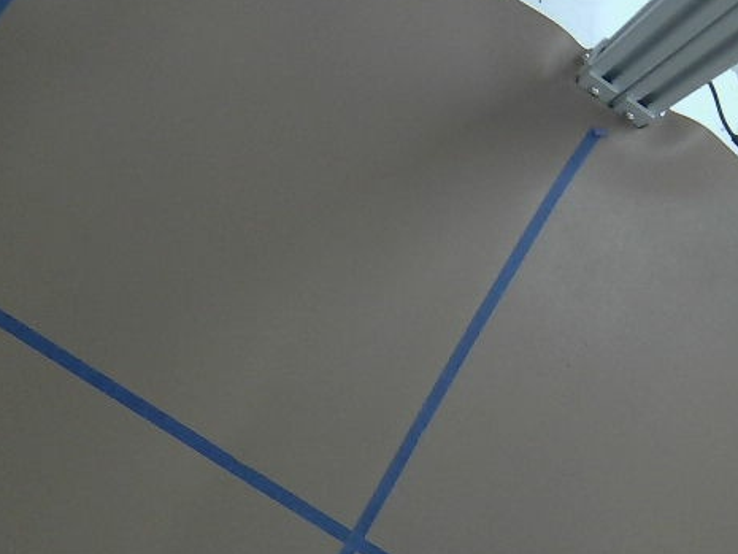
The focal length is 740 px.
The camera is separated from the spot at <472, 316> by fifty-three centimetres.
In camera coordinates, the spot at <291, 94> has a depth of fifty-four centimetres.
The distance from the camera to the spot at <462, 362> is fifty-three centimetres.
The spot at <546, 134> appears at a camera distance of fifty-six centimetres.
